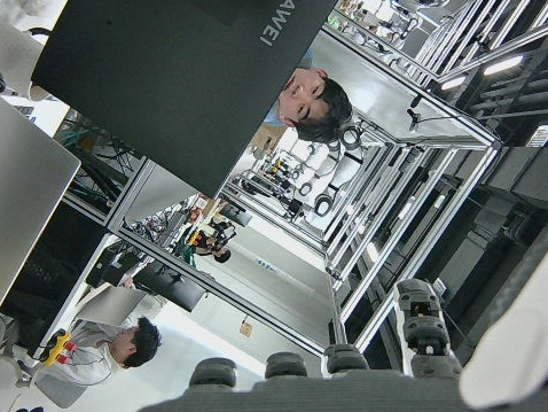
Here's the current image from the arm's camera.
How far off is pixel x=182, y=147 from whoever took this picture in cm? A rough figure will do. It's about 72 centimeters away.
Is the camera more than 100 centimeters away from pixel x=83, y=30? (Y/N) N
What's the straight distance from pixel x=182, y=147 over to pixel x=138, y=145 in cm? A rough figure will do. Just about 6 centimeters.
